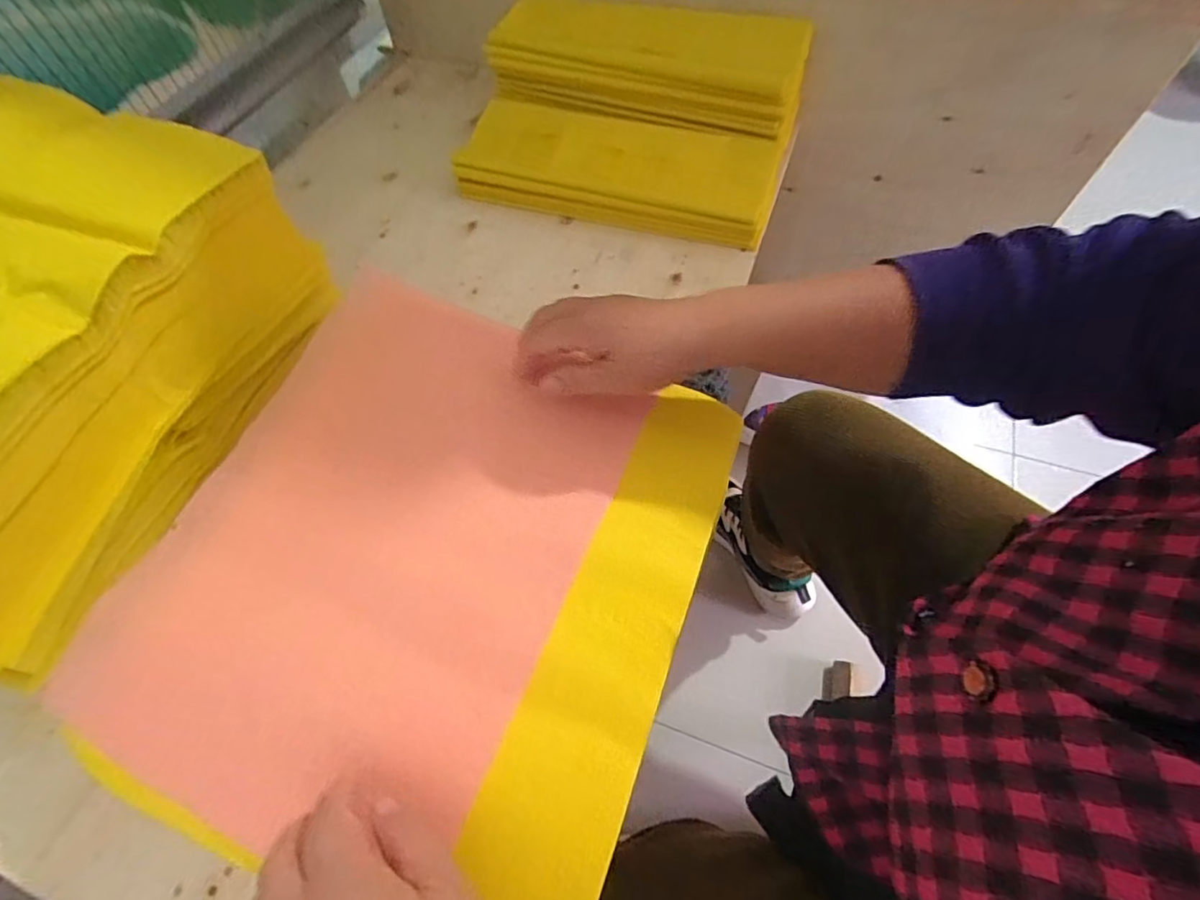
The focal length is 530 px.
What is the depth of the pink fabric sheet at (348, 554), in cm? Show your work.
Opposite edges: (496, 322), (224, 835)
True span: about 38.6 cm
Apparent span = sqrt((496 - 224)^2 + (835 - 322)^2) = 581 px
Distance = focal length * true span / apparent span = 530 * 38.6 / 581 = 35.2 cm
